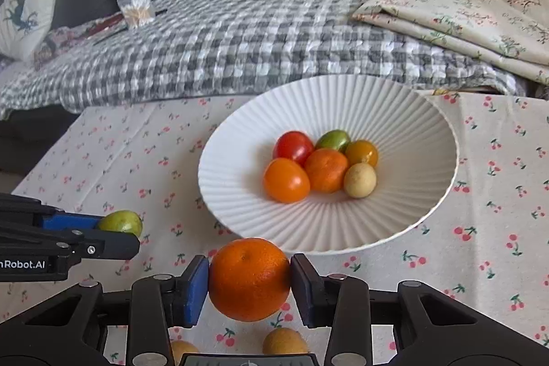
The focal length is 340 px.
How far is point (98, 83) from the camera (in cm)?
54.6
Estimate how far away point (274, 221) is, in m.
0.248
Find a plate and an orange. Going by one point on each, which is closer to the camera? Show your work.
Plate: at (412, 135), depth ≈ 26.7 cm
Orange: at (250, 271), depth ≈ 12.5 cm
Depths: 12.5 < 26.7
Closer to the camera: orange
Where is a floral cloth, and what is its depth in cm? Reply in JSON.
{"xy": [511, 22], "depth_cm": 32.0}
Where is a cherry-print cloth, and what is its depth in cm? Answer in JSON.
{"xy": [518, 242], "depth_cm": 19.2}
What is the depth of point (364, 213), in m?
0.236
